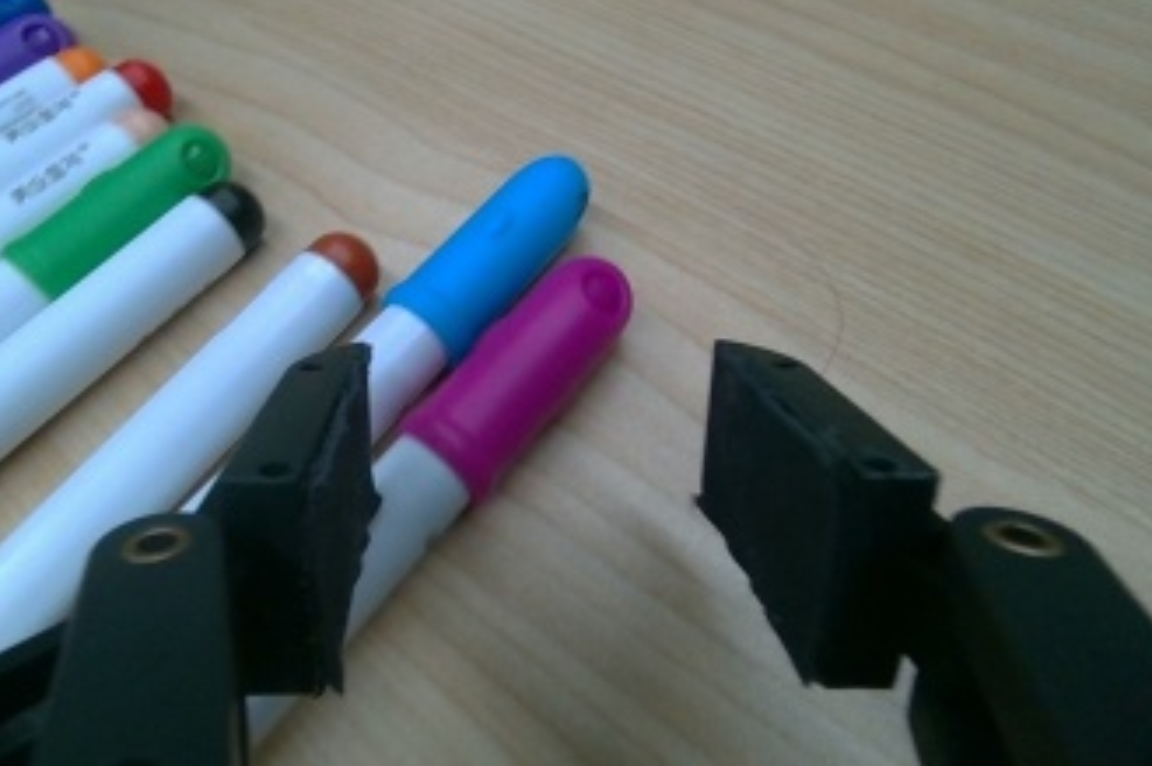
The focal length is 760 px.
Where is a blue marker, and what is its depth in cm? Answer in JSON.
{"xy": [477, 257], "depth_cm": 13.3}
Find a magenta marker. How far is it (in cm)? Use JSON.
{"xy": [505, 389], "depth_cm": 11.9}
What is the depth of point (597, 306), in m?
0.127
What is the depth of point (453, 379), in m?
0.122
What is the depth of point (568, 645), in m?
0.112
